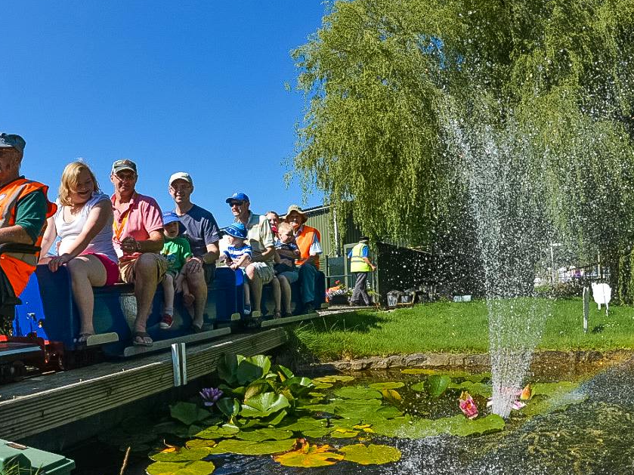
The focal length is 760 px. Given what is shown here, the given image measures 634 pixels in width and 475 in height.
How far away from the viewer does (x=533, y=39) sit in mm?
16678

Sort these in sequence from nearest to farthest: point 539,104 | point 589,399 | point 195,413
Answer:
point 195,413 < point 589,399 < point 539,104

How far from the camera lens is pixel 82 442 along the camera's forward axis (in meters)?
5.38

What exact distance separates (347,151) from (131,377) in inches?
425

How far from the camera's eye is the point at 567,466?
4.91 m

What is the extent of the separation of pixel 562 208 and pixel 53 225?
11.2 m

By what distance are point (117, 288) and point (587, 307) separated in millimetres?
8444

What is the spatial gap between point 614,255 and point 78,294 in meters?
13.4

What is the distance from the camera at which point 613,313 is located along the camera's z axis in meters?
14.1

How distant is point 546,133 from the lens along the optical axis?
49.5 feet

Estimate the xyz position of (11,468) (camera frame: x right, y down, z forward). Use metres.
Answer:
(-1.30, 0.99, 3.06)

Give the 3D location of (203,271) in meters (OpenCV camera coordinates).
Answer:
(-1.13, 0.34, 7.46)

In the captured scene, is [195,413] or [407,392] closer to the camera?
[195,413]

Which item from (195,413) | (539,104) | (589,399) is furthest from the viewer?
(539,104)

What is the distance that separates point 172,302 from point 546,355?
6.24 meters

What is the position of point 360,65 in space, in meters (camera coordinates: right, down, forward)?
(0.83, -3.51, 16.15)

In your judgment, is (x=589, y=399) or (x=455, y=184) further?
(x=455, y=184)

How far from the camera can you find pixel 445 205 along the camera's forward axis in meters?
16.2

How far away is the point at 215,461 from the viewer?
16.8ft

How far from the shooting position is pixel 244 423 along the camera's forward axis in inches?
236

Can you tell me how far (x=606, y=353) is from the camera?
11124 millimetres

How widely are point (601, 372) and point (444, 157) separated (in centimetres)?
722

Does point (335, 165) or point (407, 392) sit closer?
point (407, 392)
